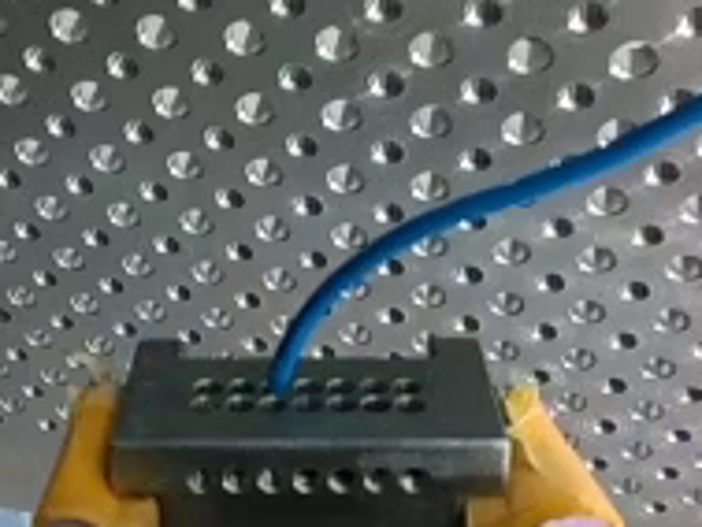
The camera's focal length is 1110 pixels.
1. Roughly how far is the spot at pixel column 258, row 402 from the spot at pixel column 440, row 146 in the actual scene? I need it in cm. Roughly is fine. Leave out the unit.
14
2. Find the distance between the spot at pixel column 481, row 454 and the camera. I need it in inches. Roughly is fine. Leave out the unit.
5
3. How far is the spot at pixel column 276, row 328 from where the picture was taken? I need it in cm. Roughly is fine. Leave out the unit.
32
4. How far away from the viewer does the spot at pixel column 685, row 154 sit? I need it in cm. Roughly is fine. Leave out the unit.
25
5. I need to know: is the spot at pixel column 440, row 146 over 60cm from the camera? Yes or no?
no
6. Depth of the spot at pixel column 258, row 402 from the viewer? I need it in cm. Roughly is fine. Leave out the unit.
12
